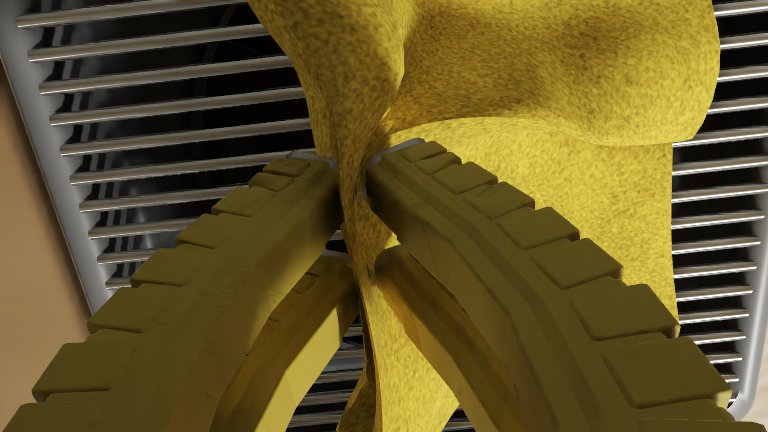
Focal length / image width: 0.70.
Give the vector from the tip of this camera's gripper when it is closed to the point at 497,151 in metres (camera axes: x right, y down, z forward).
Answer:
(0.048, -0.027, 0.060)

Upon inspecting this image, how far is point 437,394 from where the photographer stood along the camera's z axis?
7.29 inches

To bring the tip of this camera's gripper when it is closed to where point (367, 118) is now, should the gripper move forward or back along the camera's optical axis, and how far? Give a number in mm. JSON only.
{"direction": "back", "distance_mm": 24}

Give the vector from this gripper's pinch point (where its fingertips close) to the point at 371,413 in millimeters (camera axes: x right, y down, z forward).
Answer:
(1, 60, 25)

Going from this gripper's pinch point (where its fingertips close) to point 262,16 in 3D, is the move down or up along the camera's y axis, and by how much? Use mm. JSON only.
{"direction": "up", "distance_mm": 50}

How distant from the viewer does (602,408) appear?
6.8cm

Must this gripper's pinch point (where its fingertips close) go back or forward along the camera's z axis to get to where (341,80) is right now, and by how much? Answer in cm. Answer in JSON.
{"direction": "back", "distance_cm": 2.6}

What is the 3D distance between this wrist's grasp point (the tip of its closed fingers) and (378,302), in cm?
2.3

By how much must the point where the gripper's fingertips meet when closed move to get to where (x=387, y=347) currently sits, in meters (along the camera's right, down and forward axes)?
(0.006, 0.034, 0.006)

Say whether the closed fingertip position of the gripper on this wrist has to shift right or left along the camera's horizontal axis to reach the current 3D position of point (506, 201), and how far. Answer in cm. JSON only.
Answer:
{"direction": "right", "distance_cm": 2.9}

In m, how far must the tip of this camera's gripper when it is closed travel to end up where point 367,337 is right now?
0.030

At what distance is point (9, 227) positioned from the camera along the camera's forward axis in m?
0.286

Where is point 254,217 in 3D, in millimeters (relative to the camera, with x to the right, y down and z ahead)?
(-27, 0, 113)

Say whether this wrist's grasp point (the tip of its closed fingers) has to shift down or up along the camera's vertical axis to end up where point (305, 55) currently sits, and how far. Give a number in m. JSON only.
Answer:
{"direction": "up", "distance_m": 0.039}

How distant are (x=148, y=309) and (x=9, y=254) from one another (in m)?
0.257

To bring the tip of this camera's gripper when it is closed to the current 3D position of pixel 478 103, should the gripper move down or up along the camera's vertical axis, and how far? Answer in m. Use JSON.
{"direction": "up", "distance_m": 0.036}

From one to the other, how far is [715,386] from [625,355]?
0.011m

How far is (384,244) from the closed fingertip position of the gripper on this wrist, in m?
0.021

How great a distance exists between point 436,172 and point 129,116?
0.497 feet

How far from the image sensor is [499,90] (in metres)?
0.168
